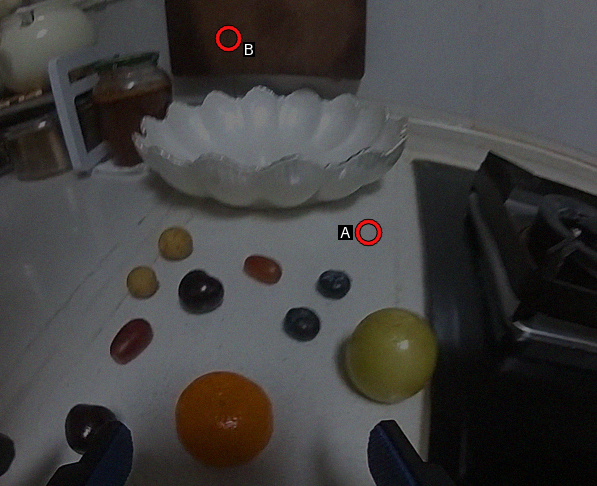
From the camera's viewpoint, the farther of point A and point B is point B.
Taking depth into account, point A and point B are 13.2 in apart.
